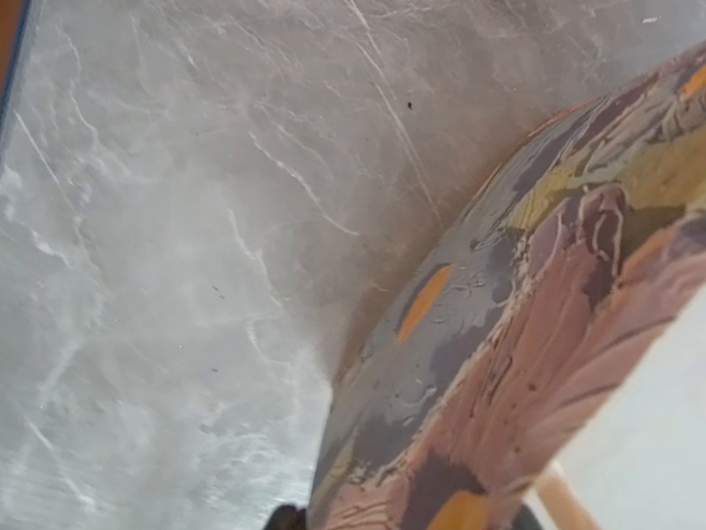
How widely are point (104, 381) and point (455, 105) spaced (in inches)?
9.80

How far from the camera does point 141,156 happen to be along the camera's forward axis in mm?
347

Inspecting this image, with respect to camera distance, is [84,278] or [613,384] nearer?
[613,384]

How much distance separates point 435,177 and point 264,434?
0.169 metres

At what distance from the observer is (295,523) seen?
0.308 ft

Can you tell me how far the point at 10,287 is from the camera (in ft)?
1.164

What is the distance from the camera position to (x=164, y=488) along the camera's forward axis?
0.360 metres

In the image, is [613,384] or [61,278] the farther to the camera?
[61,278]

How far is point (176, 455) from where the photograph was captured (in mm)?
358

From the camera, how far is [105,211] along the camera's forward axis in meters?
0.350

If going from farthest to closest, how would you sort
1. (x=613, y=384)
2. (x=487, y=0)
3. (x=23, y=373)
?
(x=23, y=373)
(x=487, y=0)
(x=613, y=384)

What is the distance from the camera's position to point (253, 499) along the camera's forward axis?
35.8 cm

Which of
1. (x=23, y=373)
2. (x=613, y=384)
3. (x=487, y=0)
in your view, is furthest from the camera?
(x=23, y=373)

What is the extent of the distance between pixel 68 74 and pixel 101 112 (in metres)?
0.028

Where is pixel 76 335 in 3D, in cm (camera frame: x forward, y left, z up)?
(35.5, 15.3, -3.5)

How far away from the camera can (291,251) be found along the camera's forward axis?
34.7 cm

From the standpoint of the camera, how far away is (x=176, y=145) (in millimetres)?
346

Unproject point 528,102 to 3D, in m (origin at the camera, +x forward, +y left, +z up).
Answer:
(0.337, -0.105, 0.092)

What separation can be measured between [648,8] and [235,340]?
1.010 ft

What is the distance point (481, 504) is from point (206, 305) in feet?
0.912

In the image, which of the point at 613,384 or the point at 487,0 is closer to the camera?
the point at 613,384

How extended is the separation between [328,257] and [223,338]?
0.074 m

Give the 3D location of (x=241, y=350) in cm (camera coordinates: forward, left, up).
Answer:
(35.2, 6.2, -4.4)
